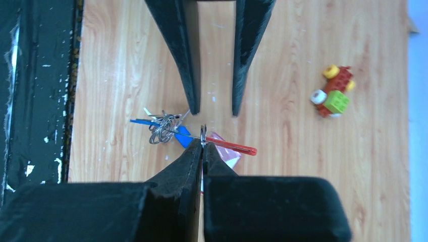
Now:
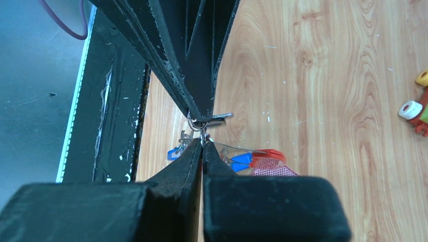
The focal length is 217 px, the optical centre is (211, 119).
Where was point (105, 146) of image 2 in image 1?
[20, 126]
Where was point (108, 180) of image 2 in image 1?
[30, 167]
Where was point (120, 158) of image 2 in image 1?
[46, 140]
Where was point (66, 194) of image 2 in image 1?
on the gripper
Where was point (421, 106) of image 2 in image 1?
[325, 94]
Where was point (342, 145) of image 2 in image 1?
[271, 124]
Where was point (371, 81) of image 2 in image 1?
[295, 71]
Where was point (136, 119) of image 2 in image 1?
[64, 93]
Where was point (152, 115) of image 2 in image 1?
[86, 90]
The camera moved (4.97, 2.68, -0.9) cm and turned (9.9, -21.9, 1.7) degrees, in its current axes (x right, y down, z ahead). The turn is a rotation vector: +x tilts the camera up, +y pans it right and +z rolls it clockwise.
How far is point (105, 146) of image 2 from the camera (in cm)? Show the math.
Match in image 1: (20, 126)
Lens distortion: small
Without the rotation = (20, 126) rotated by (-9.9, 21.9, -1.7) degrees = (133, 163)
Parallax in x = 133 − 105 = 28 px
Pixels from centre = 133 − 211 = -78 px
Depth = (focal length × move right − pixels from centre × move ahead) ÷ parallax = (217 × 4.97 − (-78) × (-0.9)) ÷ 28 = (1078.49 − 70.2) ÷ 28 = 1008.29 ÷ 28 = 36.0 cm
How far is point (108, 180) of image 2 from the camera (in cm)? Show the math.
Match in image 1: (30, 167)
Lens distortion: small
Without the rotation = (30, 167) rotated by (-9.9, 21.9, -1.7) degrees = (137, 198)
Parallax in x = 137 − 108 = 29 px
Pixels from centre = 137 − 211 = -74 px
Depth = (focal length × move right − pixels from centre × move ahead) ÷ parallax = (217 × 4.97 − (-74) × (-0.9)) ÷ 29 = (1078.49 − 66.6) ÷ 29 = 1011.89 ÷ 29 = 34.9 cm
